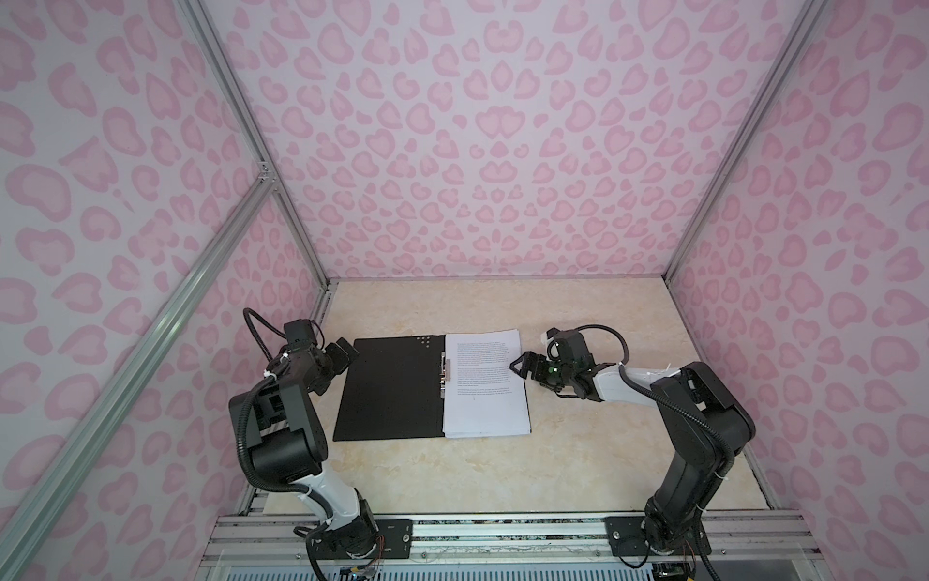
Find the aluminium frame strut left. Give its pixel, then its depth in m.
(135, 367), 0.563 m
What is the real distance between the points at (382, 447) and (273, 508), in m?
0.26
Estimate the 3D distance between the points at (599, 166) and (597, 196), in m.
0.09
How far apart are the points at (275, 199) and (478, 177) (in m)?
0.56
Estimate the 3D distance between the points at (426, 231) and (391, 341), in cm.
35.3
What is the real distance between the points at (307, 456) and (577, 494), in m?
0.59
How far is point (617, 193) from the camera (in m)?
1.03
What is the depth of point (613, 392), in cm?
67.3
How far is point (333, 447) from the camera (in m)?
0.87
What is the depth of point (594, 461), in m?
0.85
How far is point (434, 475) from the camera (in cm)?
83.9
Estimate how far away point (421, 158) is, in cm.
95.5
